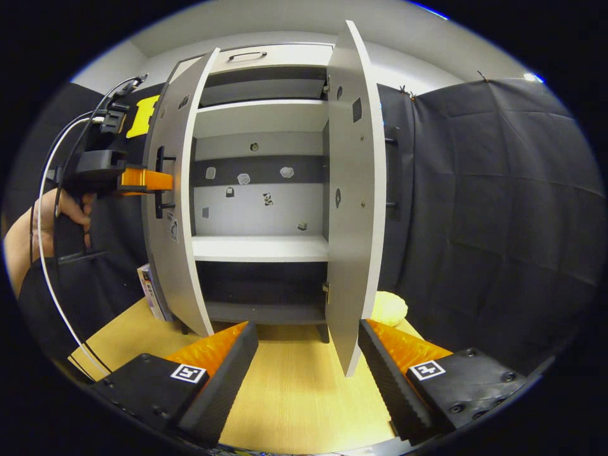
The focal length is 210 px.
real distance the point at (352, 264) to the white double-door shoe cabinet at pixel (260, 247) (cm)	30.8
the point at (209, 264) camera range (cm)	68.0
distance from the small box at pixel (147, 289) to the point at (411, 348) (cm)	72.8
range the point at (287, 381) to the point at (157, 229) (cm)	48.4
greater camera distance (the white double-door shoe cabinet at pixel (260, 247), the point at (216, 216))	point at (216, 216)
